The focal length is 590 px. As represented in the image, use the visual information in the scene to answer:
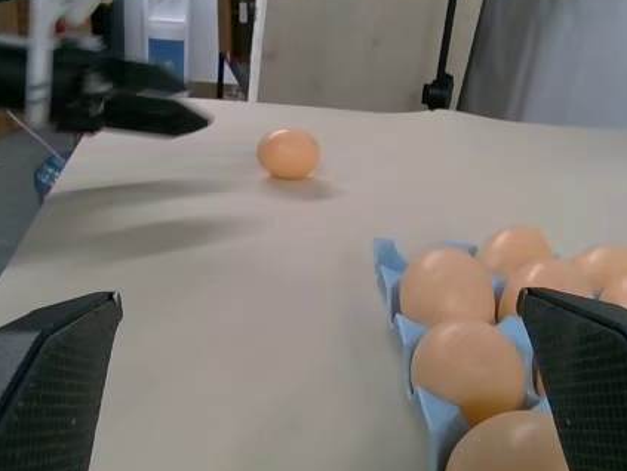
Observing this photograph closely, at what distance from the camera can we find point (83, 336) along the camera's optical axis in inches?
3.27

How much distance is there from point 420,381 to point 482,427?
0.033m

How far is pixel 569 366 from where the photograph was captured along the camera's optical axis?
8.8cm

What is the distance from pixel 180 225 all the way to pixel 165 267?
0.055 meters

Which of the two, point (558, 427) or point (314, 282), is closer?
point (558, 427)

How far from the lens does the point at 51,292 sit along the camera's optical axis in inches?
11.45

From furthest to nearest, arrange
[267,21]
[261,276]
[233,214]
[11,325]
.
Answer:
[267,21]
[233,214]
[261,276]
[11,325]

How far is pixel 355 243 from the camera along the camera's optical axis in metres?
0.387

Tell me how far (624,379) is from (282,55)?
1.210 meters

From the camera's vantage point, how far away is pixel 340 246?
379 mm

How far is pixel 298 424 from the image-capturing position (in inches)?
8.99

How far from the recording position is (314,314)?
30.1 cm

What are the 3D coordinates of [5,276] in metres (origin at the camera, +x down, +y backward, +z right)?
(0.021, -0.299, -0.161)

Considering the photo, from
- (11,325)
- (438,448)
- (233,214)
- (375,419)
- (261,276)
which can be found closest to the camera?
(11,325)

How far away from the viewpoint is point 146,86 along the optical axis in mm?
389

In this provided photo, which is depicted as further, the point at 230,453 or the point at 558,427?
the point at 230,453

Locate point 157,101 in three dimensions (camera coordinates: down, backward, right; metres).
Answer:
(-0.090, -0.396, -0.105)

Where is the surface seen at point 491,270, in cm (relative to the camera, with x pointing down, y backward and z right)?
(1.8, -30.1, 9.0)

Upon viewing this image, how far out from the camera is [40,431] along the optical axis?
68 millimetres

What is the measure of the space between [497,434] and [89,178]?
0.356m

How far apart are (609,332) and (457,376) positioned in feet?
0.431

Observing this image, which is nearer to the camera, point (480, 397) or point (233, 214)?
point (480, 397)

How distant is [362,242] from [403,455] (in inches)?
7.39
